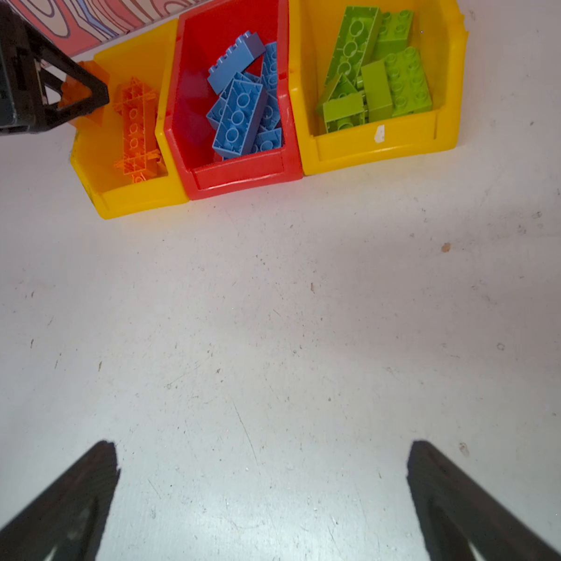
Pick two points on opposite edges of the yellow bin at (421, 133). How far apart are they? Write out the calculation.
Physical span ≈ 12.2 cm
Opposite edges: (289, 87), (462, 87)
Apparent span = 462 - 289 = 173 px
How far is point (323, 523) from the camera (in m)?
0.231
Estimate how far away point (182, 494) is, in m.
0.275
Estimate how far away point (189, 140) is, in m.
0.312
